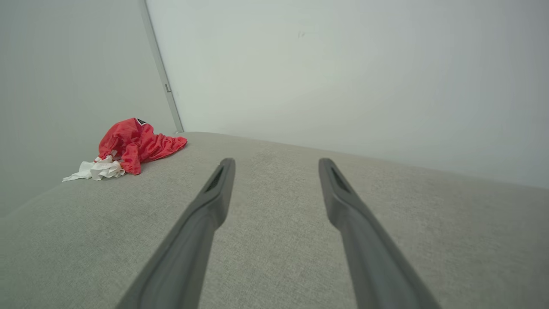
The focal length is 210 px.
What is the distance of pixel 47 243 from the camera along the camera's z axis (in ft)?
0.966

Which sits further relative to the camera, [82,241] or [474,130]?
[474,130]

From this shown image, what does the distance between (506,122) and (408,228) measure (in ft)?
1.351

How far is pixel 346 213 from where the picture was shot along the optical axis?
7.7 centimetres

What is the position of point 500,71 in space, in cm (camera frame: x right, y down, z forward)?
(46.6, -16.6, 40.0)

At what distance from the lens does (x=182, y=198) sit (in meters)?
0.343

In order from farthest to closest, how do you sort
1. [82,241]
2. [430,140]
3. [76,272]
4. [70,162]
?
[70,162], [430,140], [82,241], [76,272]

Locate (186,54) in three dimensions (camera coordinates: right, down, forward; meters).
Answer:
(-0.348, -0.394, 0.836)

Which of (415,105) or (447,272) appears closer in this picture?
(447,272)

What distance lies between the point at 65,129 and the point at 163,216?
2.195 feet

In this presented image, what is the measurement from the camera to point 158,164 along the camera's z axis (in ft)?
1.533

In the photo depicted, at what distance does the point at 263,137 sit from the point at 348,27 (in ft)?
1.473

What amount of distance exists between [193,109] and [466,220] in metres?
0.977

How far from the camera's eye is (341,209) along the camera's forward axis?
80 millimetres

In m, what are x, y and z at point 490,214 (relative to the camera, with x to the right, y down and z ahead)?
(0.289, 0.082, 0.262)

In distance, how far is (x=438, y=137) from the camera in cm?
50.4

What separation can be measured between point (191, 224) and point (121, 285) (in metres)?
0.245

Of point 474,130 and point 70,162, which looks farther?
point 70,162

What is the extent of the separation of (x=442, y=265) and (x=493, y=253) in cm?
6.4

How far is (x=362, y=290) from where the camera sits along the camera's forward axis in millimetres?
61

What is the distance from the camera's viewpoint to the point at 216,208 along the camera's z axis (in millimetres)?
84

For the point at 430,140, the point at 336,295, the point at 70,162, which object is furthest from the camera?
the point at 70,162

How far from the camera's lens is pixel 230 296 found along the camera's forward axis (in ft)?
0.669
